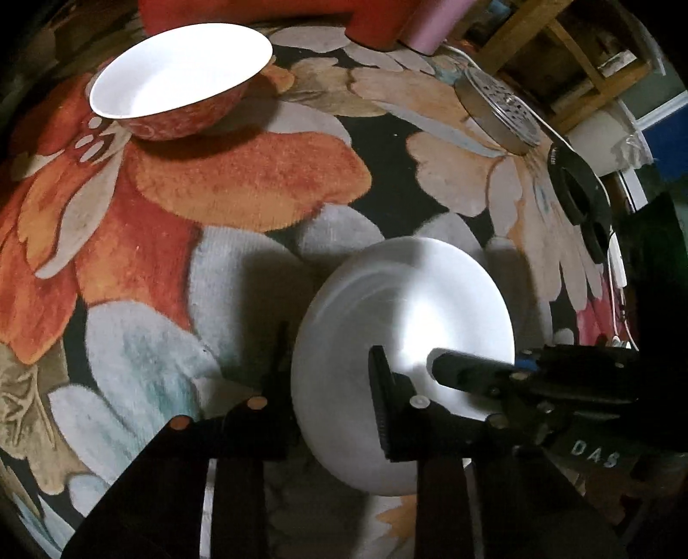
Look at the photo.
Is the spot at (319, 250) more than 6 cm from where the picture was taken?
=> Yes.
For this photo, is the spot at (419, 108) or the spot at (131, 329) closer to the camera?
=> The spot at (131, 329).
Do you think the spot at (327, 114) or the spot at (408, 80) is closer to the camera?
=> The spot at (327, 114).
Please compute the straight-line distance between the spot at (419, 108) and the spot at (319, 250).
=> Roughly 18.7 cm.
In this picture, how far from the camera is the spot at (383, 148)?
=> Roughly 17.7 cm.
What's the length of the vector from the spot at (383, 148) to the spot at (408, 80)?
=> Roughly 13.6 cm.
